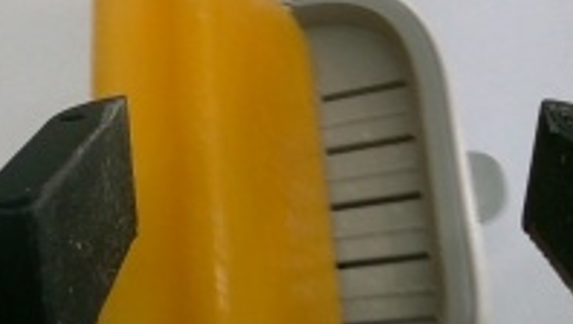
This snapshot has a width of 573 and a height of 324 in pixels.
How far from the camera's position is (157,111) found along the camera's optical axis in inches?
5.48

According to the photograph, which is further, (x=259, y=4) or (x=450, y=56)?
(x=450, y=56)

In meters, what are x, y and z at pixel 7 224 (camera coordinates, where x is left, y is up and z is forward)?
(0.032, -0.007, 0.072)

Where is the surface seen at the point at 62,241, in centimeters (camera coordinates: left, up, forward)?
(2.8, -1.0, 8.0)

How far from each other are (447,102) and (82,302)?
11.9 centimetres

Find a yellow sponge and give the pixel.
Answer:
(215, 201)

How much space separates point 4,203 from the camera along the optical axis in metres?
0.074

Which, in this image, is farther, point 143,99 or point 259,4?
point 259,4

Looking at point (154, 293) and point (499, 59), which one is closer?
point (154, 293)

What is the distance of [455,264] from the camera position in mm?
168

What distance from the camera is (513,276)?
215mm

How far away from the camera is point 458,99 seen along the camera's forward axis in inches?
9.12

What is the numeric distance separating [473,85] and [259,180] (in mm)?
122

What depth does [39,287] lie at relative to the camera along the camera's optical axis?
0.244ft

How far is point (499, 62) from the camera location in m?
0.238

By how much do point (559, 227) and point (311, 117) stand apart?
0.094 meters

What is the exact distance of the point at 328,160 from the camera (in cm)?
18.4

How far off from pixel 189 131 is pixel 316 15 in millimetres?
73
